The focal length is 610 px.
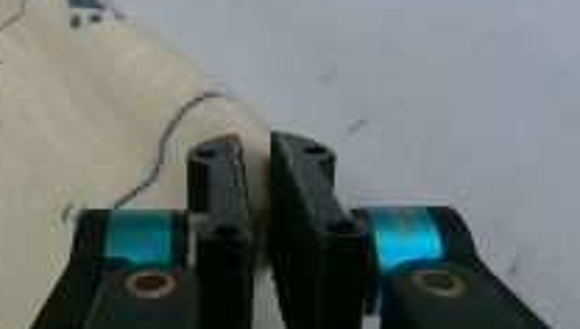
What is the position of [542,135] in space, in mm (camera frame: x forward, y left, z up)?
(134, -51, 6)

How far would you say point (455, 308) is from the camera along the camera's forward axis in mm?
68

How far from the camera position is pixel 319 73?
0.145m

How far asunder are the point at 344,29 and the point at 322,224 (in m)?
0.081

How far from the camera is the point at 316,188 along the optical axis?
0.290 ft

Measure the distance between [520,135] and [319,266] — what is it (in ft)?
0.240

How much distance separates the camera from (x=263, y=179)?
0.109 m

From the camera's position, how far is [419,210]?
0.287ft

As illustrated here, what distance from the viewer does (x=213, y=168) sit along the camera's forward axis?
9.2 centimetres

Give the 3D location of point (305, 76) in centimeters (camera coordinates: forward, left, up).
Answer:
(14.5, -0.3, 2.1)

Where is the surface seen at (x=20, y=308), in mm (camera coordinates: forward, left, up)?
(118, 55, -30)

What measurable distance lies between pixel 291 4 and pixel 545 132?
65mm

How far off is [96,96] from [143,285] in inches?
3.27

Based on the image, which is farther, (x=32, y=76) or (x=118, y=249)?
(x=32, y=76)

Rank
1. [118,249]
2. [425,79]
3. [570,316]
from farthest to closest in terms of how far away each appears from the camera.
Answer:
1. [425,79]
2. [570,316]
3. [118,249]

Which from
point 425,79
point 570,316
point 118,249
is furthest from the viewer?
point 425,79

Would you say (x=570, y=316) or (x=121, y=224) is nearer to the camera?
(x=121, y=224)

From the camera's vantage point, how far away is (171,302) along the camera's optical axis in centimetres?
6.4

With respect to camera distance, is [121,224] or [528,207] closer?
[121,224]

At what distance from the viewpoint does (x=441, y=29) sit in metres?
0.147

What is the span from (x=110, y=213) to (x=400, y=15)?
0.093 meters

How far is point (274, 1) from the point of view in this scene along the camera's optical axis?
6.09 inches

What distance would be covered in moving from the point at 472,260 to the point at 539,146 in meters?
0.058
